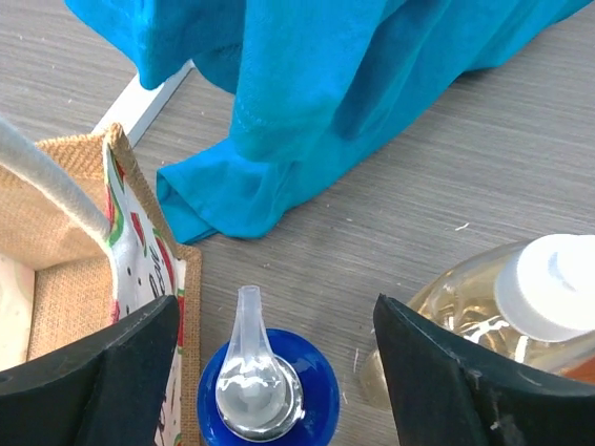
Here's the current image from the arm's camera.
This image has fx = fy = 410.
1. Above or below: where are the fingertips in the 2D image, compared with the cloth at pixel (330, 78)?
below
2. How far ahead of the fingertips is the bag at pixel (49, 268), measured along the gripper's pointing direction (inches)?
4.8
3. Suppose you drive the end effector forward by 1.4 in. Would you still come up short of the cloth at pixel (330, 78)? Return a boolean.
true
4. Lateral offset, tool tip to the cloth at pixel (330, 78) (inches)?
right 0.7
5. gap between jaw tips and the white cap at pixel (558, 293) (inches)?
3.5
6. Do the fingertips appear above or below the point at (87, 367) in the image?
above
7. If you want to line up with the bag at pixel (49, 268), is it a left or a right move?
left
